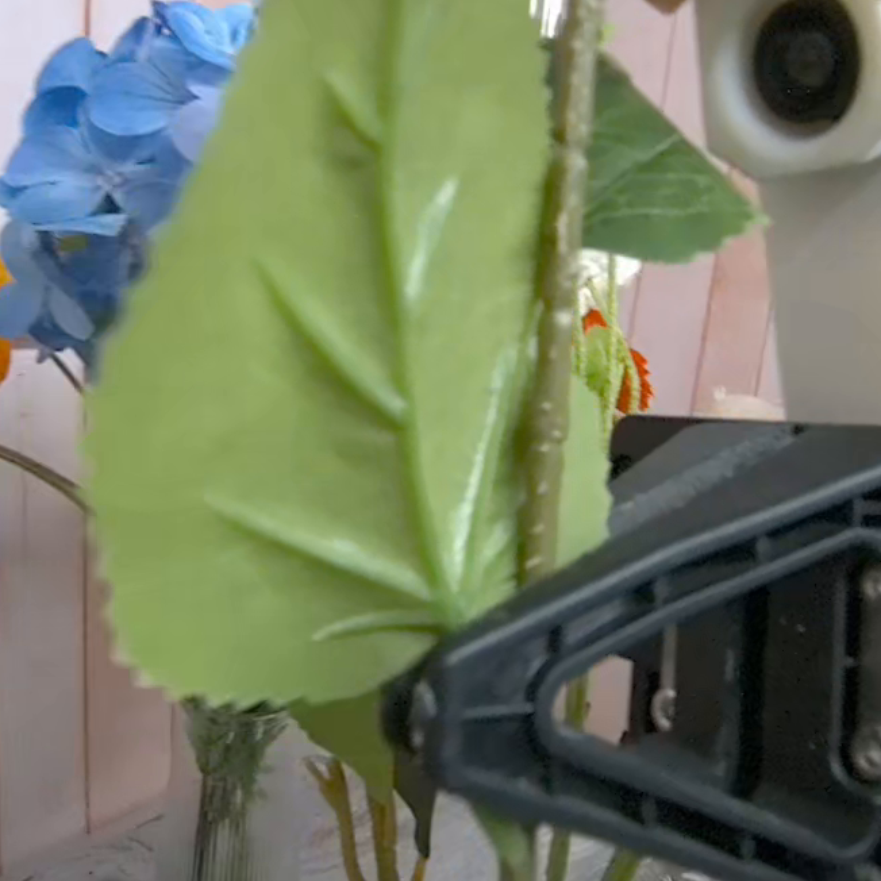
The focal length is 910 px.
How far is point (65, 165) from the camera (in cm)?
23.4
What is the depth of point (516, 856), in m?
0.12
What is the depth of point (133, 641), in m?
0.10
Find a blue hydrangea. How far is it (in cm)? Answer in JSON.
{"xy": [123, 114], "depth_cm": 22.9}
